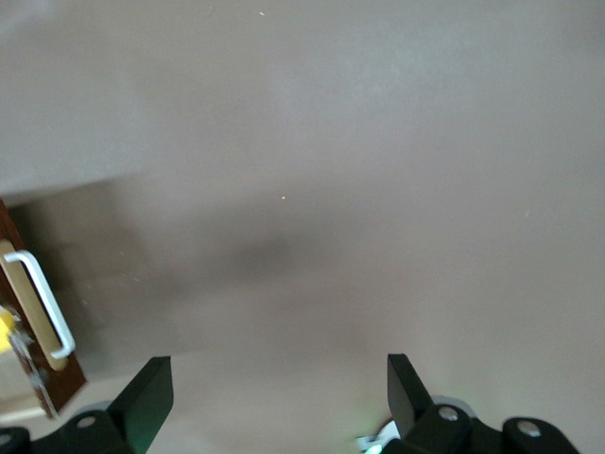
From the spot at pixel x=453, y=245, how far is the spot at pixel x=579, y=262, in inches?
About 8.1 inches.
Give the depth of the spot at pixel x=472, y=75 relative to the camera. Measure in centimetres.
About 52.8 centimetres.
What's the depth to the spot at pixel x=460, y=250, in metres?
About 0.604 metres.
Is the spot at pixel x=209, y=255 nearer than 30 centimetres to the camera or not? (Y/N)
N.
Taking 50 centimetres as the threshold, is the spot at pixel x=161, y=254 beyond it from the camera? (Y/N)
Y.
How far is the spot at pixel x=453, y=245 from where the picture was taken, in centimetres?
About 60.4 centimetres.
